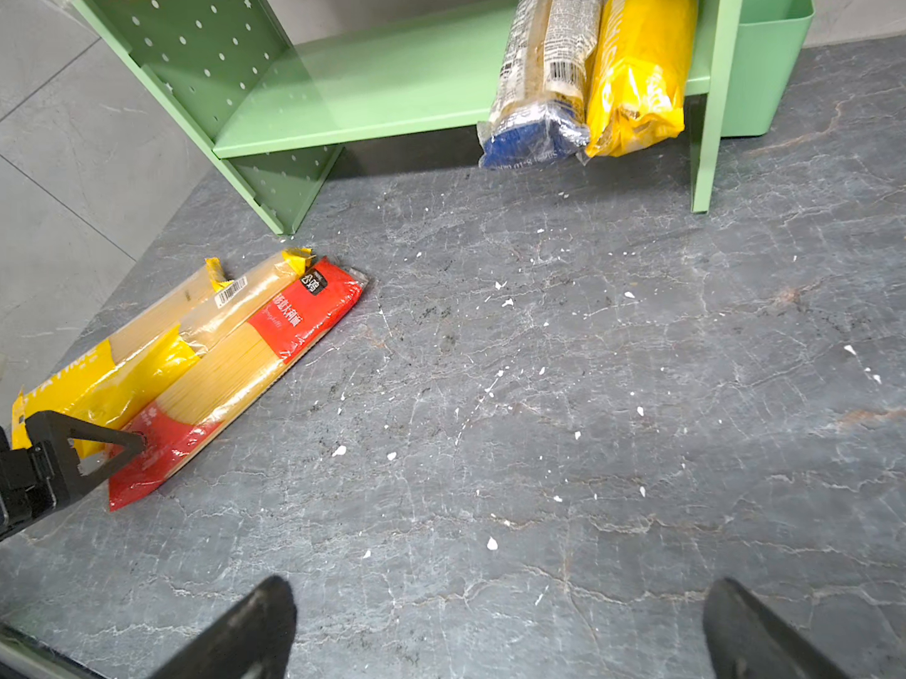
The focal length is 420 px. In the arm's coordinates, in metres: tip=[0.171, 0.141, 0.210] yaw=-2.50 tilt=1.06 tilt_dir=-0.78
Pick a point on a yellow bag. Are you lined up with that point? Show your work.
Yellow bag: pixel (650, 9)
Spot straight below the gripper: (580, 627)
Gap right in the picture ≈ 0.098 m
Gap up in the picture ≈ 0.325 m
Picture right, in the arm's axes = (cos(yaw), sin(yaw)) = (cos(-2.50), sin(-2.50)) = (-0.801, -0.598)
Picture up, in the arm's axes = (-sin(yaw), cos(yaw)) = (0.598, -0.801)
Move = gap right · picture right + gap up · picture up = 0.098 · (-0.801, -0.598) + 0.325 · (0.598, -0.801) = (0.116, -0.319) m
Target = tip + move = (0.171, 0.141) + (0.116, -0.319) = (0.287, -0.178) m
Distance to move = √(0.116² + (-0.319)²) = 0.339 m
Lined up (within 0.02 m)? 0.339 ≥ 0.02, so no
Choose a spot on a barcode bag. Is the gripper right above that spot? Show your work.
Barcode bag: pixel (216, 390)
Spot straight below the gripper: (580, 627)
Gap right in the picture ≈ -0.333 m
Gap up in the picture ≈ 0.193 m
Picture right, in the arm's axes = (cos(yaw), sin(yaw)) = (cos(-2.50), sin(-2.50)) = (-0.801, -0.598)
Picture up, in the arm's axes = (-sin(yaw), cos(yaw)) = (0.598, -0.801)
Move = gap right · picture right + gap up · picture up = -0.333 · (-0.801, -0.598) + 0.193 · (0.598, -0.801) = (0.382, 0.045) m
Target = tip + move = (0.171, 0.141) + (0.382, 0.045) = (0.553, 0.186) m
Distance to move = √(0.382² + 0.045²) = 0.385 m
Lined up (within 0.02 m)? 0.385 ≥ 0.02, so no
